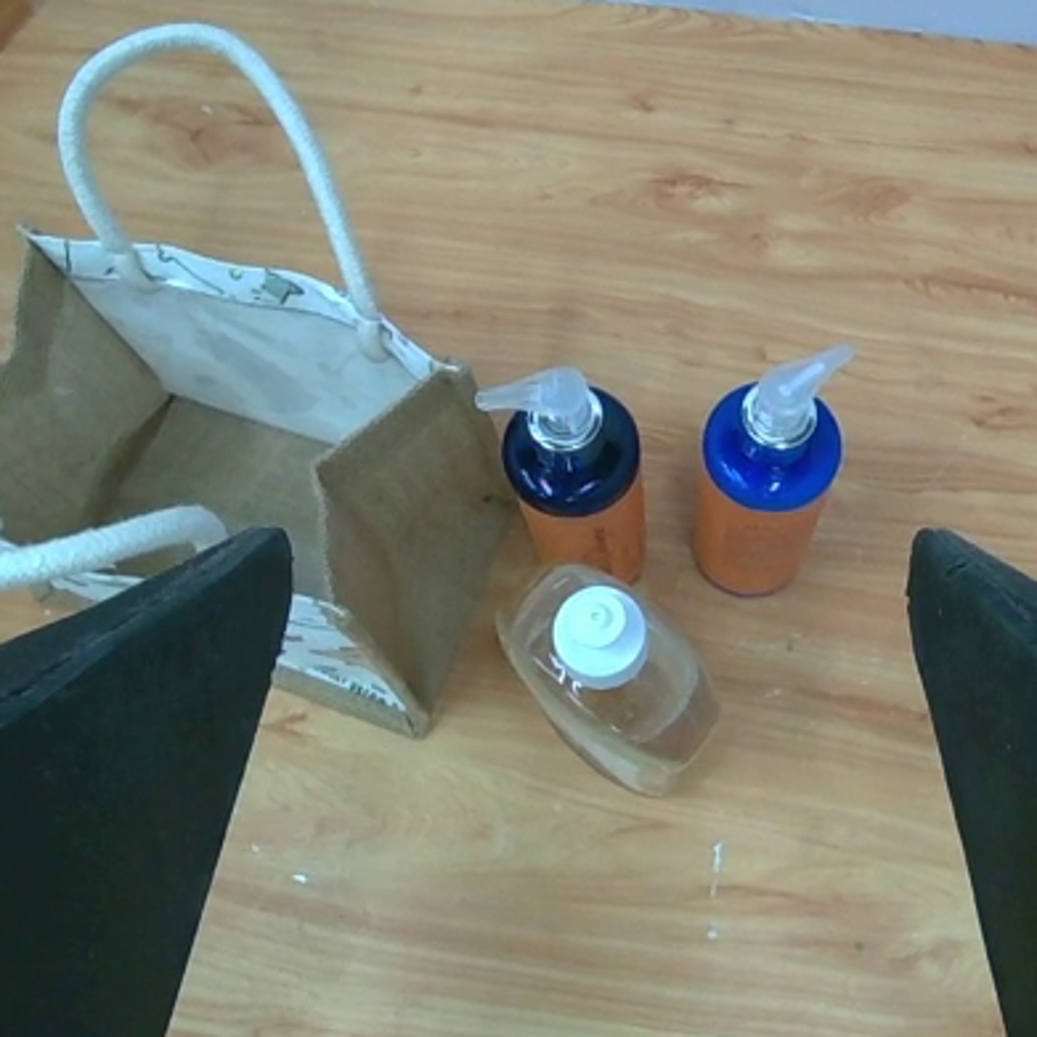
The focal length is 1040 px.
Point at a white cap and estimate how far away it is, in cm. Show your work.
Location: (598, 624)
Edges: (599, 587), (599, 688)
Span in pixels = 688 - 587 = 101 px
True span: about 3.2 cm
Distance = focal length * true span / span in pixels = 1040 * 3.2 / 101 = 33.0 cm
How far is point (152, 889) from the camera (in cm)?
10.8
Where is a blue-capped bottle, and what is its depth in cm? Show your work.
Location: (773, 438)
Edges: (703, 461), (833, 474)
Span in pixels = sqrt((833 - 703)^2 + (474 - 461)^2) = 131 px
True span: about 5.1 cm
Distance = focal length * true span / span in pixels = 1040 * 5.1 / 131 = 40.5 cm
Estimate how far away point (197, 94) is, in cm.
67.7
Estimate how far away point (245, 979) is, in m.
0.452
